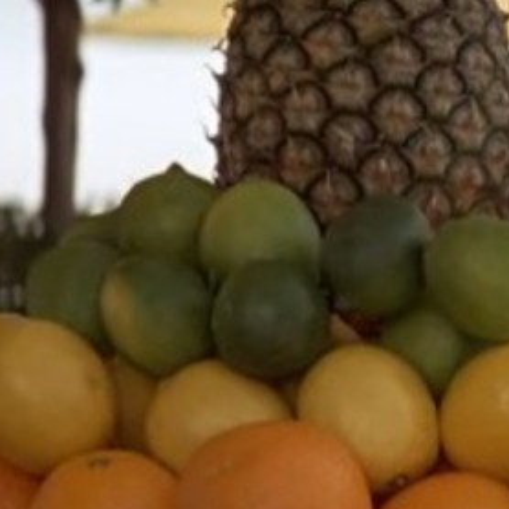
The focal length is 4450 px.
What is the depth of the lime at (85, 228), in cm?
188.5
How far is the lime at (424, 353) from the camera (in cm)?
176.5
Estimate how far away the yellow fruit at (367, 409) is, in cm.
173.1
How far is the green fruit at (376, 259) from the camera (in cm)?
176.0
